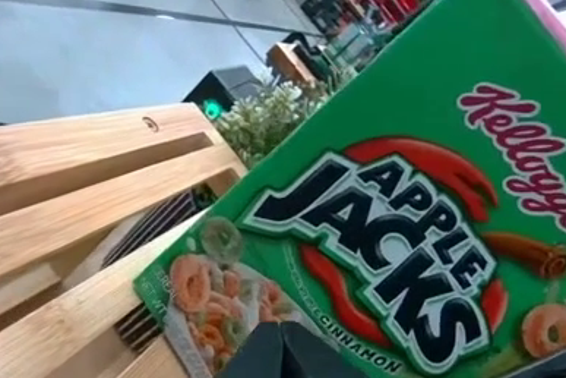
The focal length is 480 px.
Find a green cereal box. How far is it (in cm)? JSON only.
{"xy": [462, 226], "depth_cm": 10.3}
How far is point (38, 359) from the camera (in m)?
0.11
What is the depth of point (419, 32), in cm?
9.7
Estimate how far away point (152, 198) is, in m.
0.18
